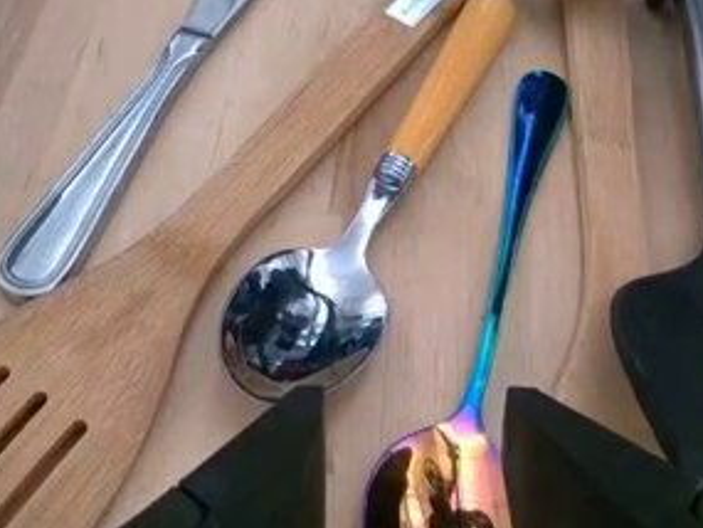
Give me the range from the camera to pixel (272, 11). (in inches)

11.3 in

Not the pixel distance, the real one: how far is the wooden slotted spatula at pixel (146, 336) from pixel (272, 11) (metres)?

0.139 m

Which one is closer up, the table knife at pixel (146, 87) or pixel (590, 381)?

pixel (590, 381)

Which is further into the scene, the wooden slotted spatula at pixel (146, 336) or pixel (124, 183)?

pixel (124, 183)

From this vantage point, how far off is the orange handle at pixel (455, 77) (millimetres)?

273 mm

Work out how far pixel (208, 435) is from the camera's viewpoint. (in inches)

7.9 in

